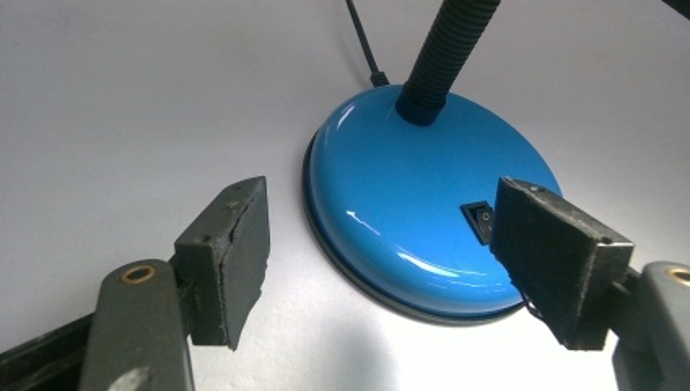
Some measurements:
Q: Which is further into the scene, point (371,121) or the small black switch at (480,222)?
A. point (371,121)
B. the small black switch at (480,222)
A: A
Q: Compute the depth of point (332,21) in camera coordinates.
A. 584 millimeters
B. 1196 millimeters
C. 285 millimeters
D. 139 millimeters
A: C
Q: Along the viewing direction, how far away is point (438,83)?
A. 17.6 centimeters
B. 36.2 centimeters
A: A
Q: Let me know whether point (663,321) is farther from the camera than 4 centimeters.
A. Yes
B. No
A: A
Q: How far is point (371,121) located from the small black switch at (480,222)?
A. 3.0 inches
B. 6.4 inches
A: A
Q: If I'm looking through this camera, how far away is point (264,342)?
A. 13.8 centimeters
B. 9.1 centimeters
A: A
